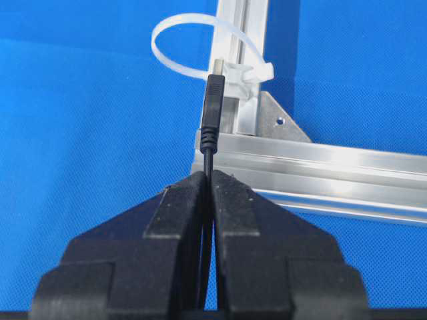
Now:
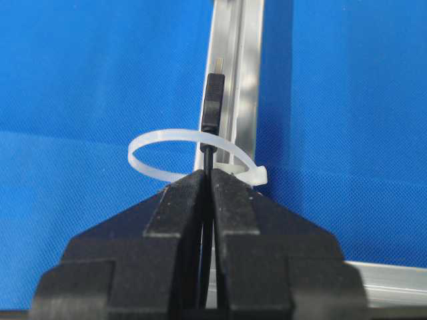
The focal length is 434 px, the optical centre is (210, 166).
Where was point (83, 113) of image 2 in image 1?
[109, 28]
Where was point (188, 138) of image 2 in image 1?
[205, 20]
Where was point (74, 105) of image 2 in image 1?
[101, 22]
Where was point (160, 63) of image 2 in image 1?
out of view
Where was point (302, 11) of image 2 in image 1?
out of view
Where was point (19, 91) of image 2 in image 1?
[50, 9]
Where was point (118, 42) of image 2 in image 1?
out of view
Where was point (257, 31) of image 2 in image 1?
out of view
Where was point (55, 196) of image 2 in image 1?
[85, 101]
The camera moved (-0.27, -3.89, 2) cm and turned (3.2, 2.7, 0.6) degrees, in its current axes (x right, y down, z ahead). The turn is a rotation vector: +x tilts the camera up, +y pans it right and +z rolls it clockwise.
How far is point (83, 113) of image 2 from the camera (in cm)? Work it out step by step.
In image 1: (109, 28)
Lens distortion: small
Without the rotation = (109, 28) rotated by (-3.2, -2.7, -0.6) degrees = (88, 54)
Parallax in y = 54 - 113 = -59 px
Pixels from centre = 54 - 166 = -112 px
Depth = (focal length · move down - pixels from centre · move ahead) / parallax = (434 · (-3.89) - (-112) · 2) / (-59) = (-1688.26 - (-224)) / (-59) = -1464.26 / (-59) = 24.8 cm
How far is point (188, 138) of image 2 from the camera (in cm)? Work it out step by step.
In image 1: (205, 20)
Lens distortion: small
Without the rotation = (205, 20) rotated by (-3.2, -2.7, -0.6) degrees = (183, 46)
Parallax in y = 46 - 138 = -92 px
Pixels from centre = 46 - 166 = -120 px
Depth = (focal length · move down - pixels from centre · move ahead) / parallax = (434 · (-3.89) - (-120) · 2) / (-92) = (-1688.26 - (-240)) / (-92) = -1448.26 / (-92) = 15.7 cm
